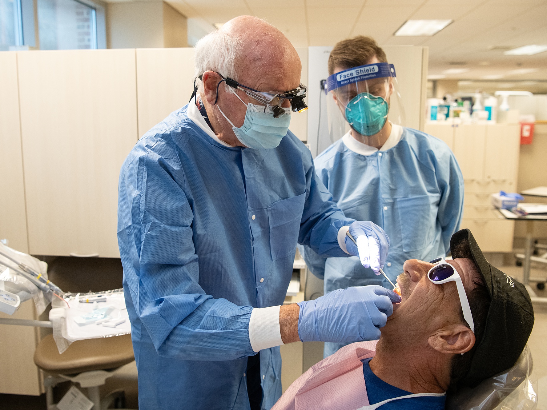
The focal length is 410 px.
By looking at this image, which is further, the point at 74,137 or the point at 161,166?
the point at 74,137

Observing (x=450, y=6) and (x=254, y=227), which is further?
(x=450, y=6)

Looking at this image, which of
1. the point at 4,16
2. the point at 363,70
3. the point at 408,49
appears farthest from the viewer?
the point at 4,16

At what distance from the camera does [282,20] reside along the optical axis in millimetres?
5776

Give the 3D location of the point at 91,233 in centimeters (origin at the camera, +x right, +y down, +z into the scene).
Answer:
(-106, 17, 240)

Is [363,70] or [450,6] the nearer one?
[363,70]

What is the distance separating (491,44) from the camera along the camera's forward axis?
7242mm

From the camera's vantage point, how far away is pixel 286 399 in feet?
4.10

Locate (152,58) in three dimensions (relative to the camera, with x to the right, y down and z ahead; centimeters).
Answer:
(-66, -80, 223)

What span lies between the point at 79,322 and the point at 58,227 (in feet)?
2.62

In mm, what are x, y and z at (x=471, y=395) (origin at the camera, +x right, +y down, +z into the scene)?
(506, 488, 1023)

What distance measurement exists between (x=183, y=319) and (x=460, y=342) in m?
0.68

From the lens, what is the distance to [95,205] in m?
2.37

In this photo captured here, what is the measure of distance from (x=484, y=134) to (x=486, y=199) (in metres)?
0.76

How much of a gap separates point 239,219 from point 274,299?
0.30m

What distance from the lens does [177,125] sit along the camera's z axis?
1.14 m

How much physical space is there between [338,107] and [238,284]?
1011 mm

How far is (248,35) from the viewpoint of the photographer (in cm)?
105

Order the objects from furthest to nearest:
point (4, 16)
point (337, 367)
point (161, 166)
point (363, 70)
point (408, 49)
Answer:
point (4, 16) → point (408, 49) → point (363, 70) → point (337, 367) → point (161, 166)

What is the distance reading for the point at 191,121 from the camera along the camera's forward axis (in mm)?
1159

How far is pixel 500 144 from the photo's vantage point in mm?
4546

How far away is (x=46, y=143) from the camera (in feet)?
7.68

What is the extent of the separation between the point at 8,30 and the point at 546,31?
707 cm
